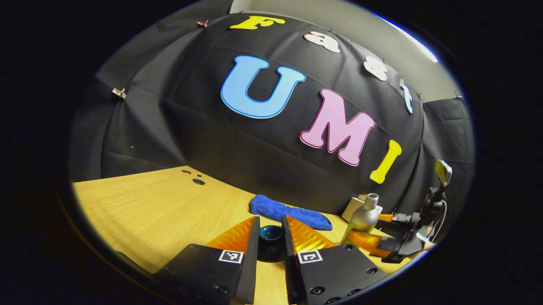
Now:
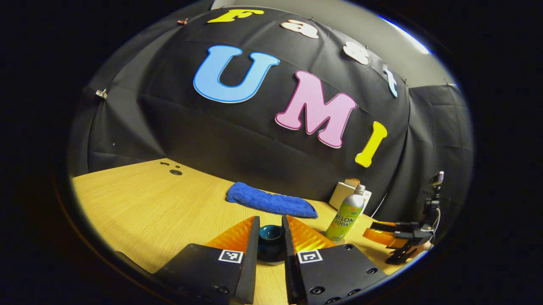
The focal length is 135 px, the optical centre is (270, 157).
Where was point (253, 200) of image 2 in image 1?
[276, 213]
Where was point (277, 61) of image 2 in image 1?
[303, 77]
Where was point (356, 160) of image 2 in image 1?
[371, 177]
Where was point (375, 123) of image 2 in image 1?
[391, 141]
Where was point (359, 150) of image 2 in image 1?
[375, 167]
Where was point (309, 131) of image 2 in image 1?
[331, 149]
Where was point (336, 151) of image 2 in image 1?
[353, 168]
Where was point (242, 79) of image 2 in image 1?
[270, 94]
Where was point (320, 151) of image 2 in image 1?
[339, 168]
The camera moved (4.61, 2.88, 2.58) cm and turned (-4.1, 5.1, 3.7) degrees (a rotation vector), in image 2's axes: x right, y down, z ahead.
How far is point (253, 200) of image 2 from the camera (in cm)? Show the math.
Match in image 1: (276, 213)
Lens distortion: too large to triangulate
Depth by eye ≈ 40.7 cm
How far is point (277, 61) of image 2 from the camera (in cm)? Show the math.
Match in image 1: (303, 77)
Lens distortion: too large to triangulate
Depth by eye ≈ 46.3 cm
